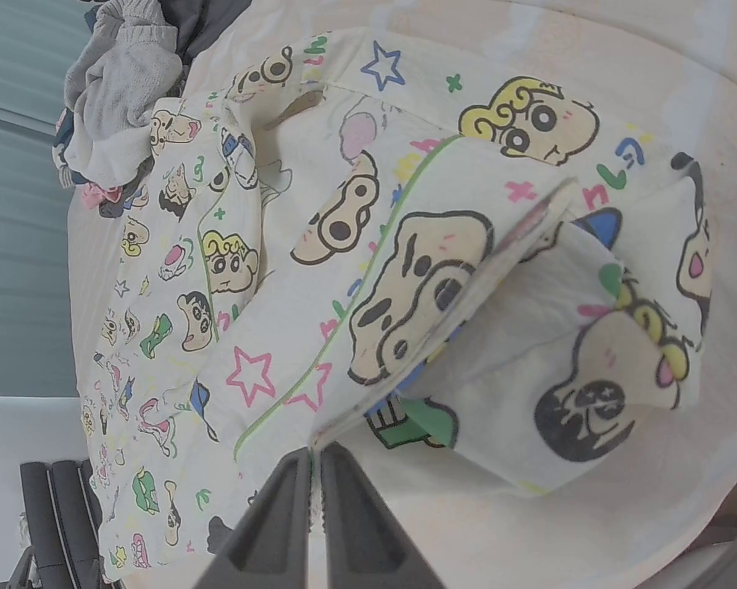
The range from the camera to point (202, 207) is 18.7cm.
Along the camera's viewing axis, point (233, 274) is 16.6cm out.
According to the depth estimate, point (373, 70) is 13.8cm from the camera.
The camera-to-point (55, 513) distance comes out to 91.8cm.
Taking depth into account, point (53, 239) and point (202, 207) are 163.0cm apart.
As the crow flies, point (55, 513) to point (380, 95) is 208.9cm.
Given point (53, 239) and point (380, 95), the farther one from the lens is point (53, 239).
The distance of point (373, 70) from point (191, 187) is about 17.1cm.
